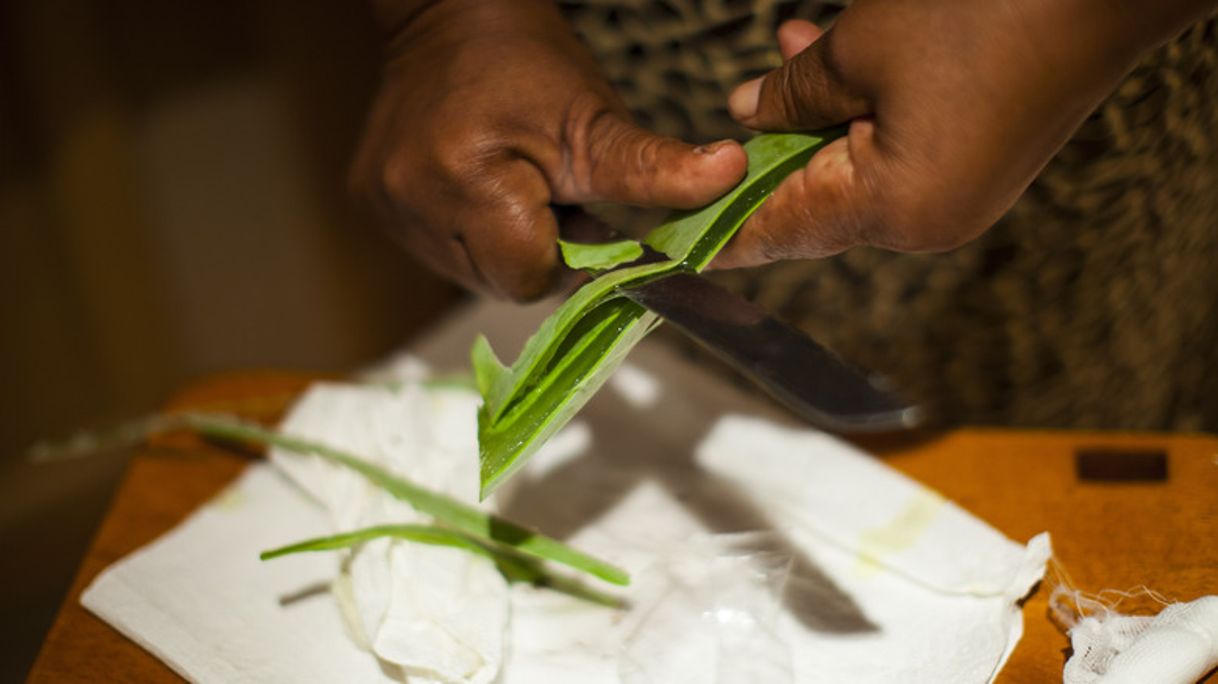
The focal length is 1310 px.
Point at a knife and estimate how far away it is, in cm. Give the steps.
Position in the image: (775, 355)
Edge pixels: (631, 283), (912, 427)
Size in the image = √((912 - 631)² + (427 - 283)²) = 316 px
Physical size ≈ 10.6 cm
Depth = focal length × physical size / size in the image = 1310 × 10.6 / 316 = 43.9 cm
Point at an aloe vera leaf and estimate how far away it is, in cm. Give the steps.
Position in the image: (419, 498)
Edge pixels: (185, 414), (628, 580)
Size in the image = √((628 - 185)² + (580 - 414)²) = 473 px
Physical size ≈ 19.2 cm
Depth = focal length × physical size / size in the image = 1310 × 19.2 / 473 = 53.2 cm
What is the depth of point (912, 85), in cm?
42.2
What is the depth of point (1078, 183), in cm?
57.2
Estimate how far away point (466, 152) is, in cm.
51.5
